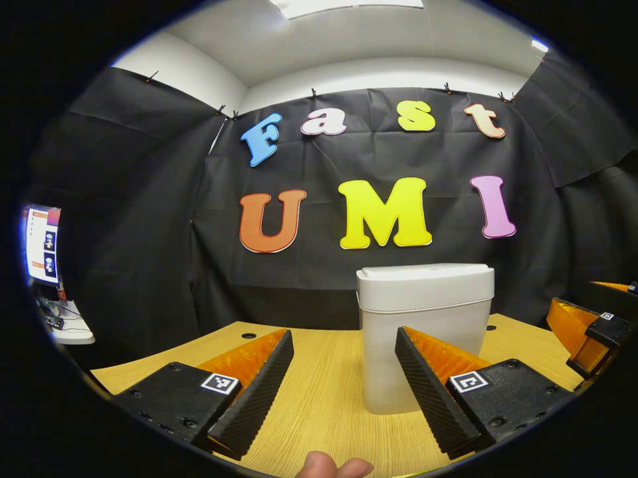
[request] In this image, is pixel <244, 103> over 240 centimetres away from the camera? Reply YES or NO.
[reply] NO.
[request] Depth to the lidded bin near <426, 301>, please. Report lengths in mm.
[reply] 200 millimetres.
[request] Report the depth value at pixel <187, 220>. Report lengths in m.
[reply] 0.824 metres.
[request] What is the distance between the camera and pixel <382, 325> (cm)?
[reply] 21.0 centimetres.
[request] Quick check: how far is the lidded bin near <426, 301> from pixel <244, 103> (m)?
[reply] 1.485 metres.
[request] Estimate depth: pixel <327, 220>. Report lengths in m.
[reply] 0.777 metres.
